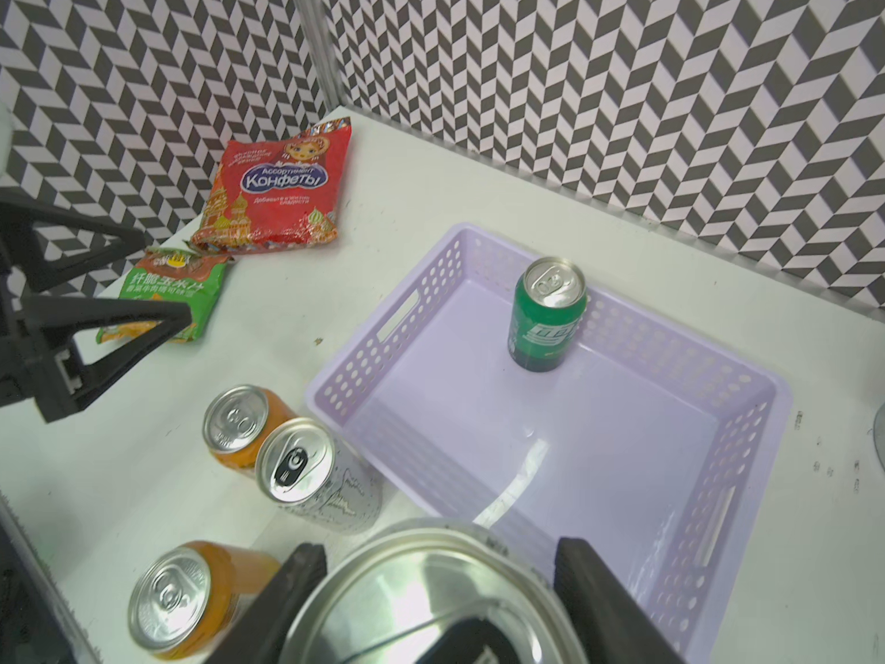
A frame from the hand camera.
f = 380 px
In an upside-down mirrored copy of this picture, flipped only top to bottom, which half holds the part of the green snack bag at (171,274): left or right?
Answer:
Left
To switch this shot from landscape to portrait, suppose you rotate it a quarter turn to the left, counterclockwise. Would the green-and-gold can at (551,291) then sit below or above the silver-topped can at (317,480)?
Answer:
Above
Reading the picture like a line of English text, which of the orange can at (248,411) or the green-and-gold can at (551,291) would you reach first?
Answer:
The orange can
Moving your eyes downward from the top of the picture, which do you hit first: the orange can at (248,411) or the green-and-gold can at (551,291)?
Answer:
The green-and-gold can
